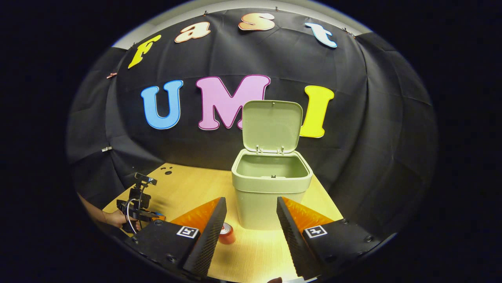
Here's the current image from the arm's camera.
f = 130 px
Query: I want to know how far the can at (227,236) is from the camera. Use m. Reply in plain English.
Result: Seen from the camera, the can at (227,236) lies at a depth of 0.264 m.
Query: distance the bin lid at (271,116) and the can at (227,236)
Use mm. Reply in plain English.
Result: The real-world distance between the bin lid at (271,116) and the can at (227,236) is approximately 435 mm.
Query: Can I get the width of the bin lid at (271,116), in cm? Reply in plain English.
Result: Width-wise, the bin lid at (271,116) comes in at 19.3 cm.
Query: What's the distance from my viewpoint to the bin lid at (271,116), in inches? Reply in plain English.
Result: In this image, the depth of the bin lid at (271,116) is roughly 15.2 in.
